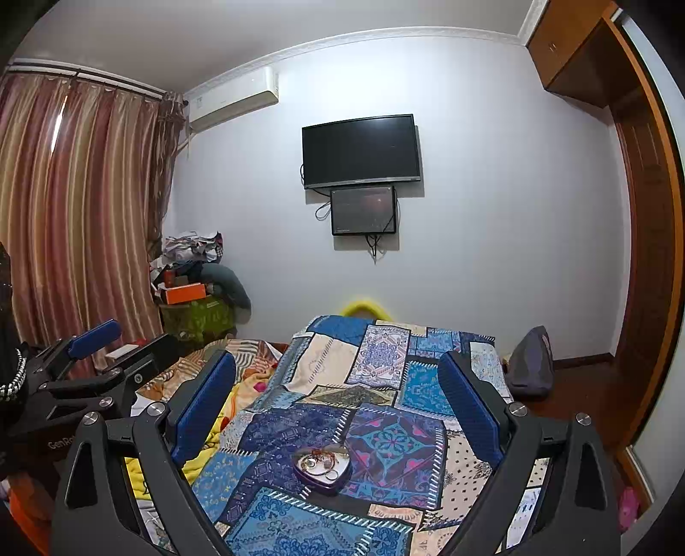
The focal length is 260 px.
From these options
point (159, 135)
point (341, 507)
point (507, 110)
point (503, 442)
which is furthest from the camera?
point (159, 135)

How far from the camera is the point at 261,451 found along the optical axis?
416 millimetres

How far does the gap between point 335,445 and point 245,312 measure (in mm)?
1734

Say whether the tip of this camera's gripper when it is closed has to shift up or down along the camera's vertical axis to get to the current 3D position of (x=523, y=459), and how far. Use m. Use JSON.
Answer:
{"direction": "down", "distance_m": 0.020}

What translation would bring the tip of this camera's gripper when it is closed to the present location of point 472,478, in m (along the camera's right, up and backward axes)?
(0.226, -0.286, -0.171)

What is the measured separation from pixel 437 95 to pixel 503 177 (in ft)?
2.248

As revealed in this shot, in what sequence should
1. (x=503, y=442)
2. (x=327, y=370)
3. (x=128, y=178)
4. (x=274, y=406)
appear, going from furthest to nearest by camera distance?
(x=128, y=178), (x=327, y=370), (x=274, y=406), (x=503, y=442)

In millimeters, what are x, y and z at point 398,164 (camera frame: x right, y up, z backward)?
(383, 701, -1422)

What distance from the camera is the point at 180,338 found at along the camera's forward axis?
1.658 meters

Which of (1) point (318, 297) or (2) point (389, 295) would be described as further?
(1) point (318, 297)

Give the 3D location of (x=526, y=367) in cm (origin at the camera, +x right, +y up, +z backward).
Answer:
(113.0, -49.4, -119.0)

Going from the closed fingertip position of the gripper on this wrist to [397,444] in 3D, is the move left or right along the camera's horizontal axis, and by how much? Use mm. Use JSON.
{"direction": "right", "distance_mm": 117}

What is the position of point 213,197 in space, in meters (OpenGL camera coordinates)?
(-0.976, 0.692, -1.917)

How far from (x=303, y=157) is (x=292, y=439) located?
5.221 feet

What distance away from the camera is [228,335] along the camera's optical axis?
1.919 metres

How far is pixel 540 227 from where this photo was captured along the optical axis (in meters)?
1.272

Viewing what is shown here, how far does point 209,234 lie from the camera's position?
1.841 metres

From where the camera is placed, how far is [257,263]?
188.7cm

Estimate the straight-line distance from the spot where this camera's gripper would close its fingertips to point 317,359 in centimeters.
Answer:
75.5

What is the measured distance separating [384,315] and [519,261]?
964mm

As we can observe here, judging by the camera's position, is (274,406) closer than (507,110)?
Yes

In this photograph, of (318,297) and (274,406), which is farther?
(318,297)

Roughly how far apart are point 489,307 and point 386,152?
115.1cm

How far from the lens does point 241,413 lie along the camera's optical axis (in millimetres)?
554

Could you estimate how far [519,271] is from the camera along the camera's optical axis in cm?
136.9

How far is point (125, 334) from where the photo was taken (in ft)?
4.745

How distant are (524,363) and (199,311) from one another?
6.852ft
